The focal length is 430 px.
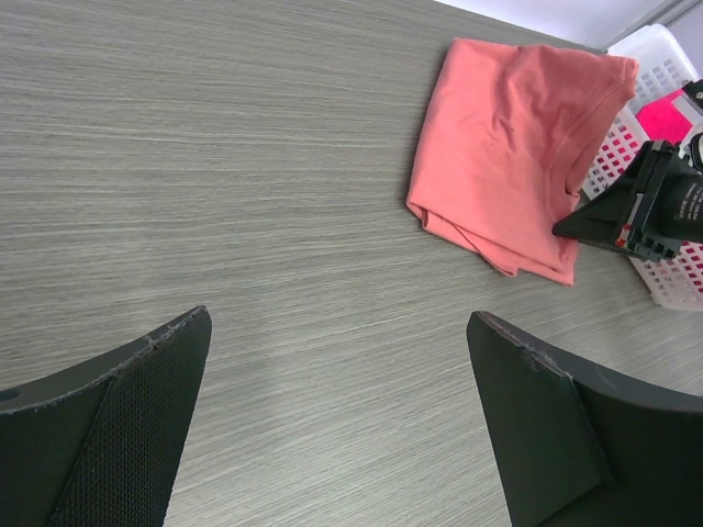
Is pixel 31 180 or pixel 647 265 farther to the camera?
pixel 647 265

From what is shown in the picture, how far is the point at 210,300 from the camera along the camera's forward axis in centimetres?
28.3

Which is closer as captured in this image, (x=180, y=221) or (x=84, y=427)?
(x=84, y=427)

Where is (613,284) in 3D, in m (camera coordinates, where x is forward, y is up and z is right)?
(0.516, -0.023, 0.315)

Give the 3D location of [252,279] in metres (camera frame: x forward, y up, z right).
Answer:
(0.302, -0.009, -0.070)

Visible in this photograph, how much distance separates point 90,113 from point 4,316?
0.461 feet

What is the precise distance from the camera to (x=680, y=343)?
1.803ft

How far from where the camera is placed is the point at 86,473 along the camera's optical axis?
0.253 feet

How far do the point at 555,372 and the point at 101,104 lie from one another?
0.32m

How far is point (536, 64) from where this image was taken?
0.46m

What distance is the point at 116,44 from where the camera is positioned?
0.31 metres

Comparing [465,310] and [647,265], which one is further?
[647,265]

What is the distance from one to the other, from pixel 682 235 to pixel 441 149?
218 mm

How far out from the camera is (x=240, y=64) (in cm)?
35.4

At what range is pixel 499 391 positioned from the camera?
0.397 ft

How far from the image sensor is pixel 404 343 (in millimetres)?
345

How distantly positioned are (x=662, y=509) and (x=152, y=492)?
104 millimetres
